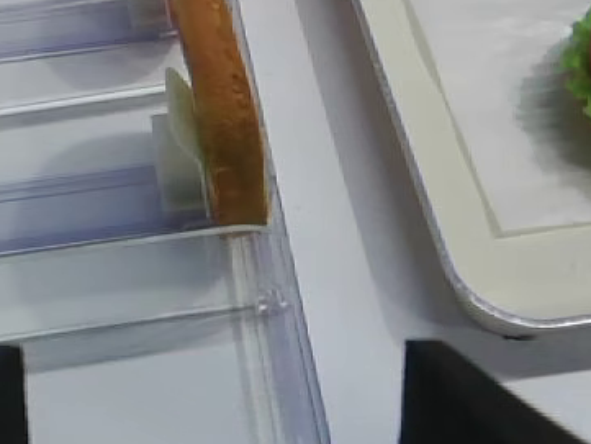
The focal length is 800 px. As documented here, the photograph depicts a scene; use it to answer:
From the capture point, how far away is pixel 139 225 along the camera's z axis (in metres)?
0.334

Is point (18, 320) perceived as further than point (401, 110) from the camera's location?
No

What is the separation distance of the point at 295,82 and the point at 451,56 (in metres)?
0.074

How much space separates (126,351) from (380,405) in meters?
0.096

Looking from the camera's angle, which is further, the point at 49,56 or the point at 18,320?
the point at 49,56

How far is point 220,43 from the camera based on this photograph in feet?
0.859

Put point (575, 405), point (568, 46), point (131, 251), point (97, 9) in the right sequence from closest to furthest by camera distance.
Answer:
point (575, 405)
point (131, 251)
point (568, 46)
point (97, 9)

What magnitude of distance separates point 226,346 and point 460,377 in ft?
0.677

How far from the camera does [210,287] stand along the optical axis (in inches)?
12.53

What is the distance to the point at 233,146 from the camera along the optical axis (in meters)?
0.258

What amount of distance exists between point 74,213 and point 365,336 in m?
0.133

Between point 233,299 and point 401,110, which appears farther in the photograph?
point 401,110

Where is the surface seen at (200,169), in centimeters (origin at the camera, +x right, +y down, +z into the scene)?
(-3.5, -2.0, 29.7)

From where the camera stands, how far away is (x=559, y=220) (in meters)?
0.338

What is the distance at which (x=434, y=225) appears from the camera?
1.055 feet

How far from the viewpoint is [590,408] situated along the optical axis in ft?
0.969

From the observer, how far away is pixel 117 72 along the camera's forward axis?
0.384m

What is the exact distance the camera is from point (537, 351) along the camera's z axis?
12.10 inches

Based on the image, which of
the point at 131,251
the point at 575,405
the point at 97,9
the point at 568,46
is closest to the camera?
the point at 575,405

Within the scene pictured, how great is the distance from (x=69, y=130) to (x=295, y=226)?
117mm

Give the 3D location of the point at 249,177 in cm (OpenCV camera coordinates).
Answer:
(-1.5, -1.5, 26.8)

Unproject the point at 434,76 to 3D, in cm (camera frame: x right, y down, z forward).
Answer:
(6.4, -6.8, 38.2)

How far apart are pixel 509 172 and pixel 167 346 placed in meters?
0.161
